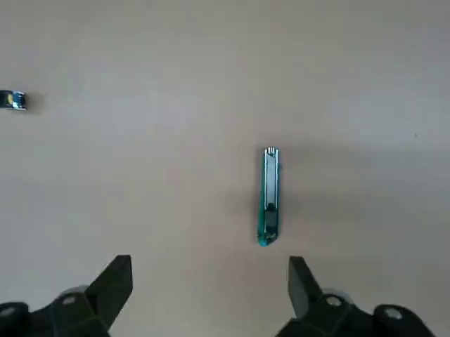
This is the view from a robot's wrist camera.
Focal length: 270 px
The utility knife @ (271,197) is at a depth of 45.7 cm.
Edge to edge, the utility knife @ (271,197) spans 3.1 cm.
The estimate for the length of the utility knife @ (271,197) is 16.9 cm.
